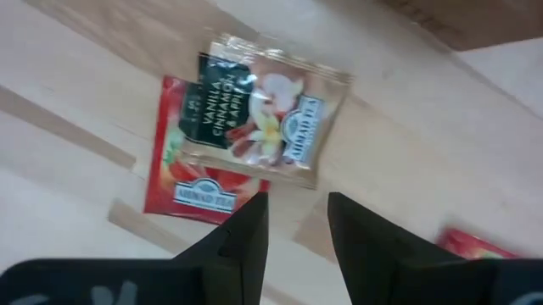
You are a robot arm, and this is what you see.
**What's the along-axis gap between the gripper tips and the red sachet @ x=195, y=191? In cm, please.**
Approximately 4.2 cm.

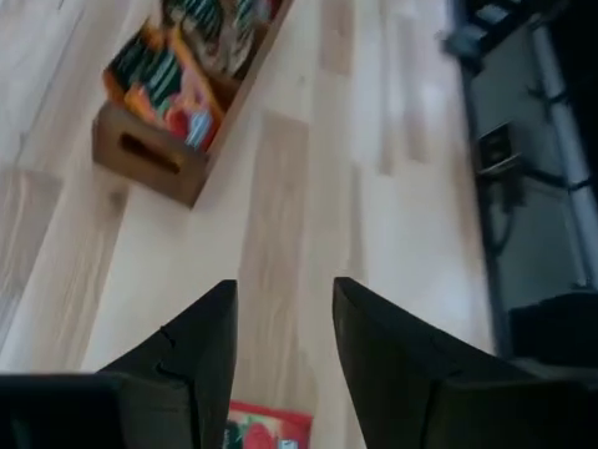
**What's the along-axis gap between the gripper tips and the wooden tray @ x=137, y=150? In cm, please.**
Approximately 16.2 cm.

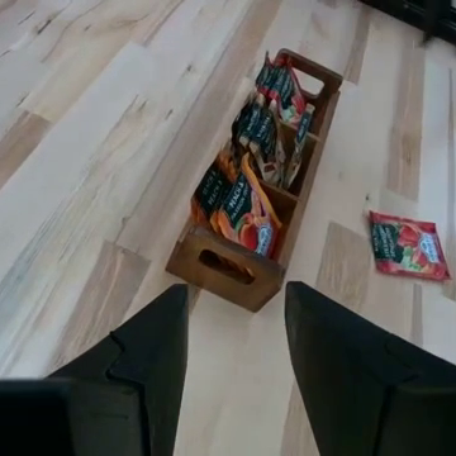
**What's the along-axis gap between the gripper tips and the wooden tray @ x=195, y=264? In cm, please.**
Approximately 17.2 cm.

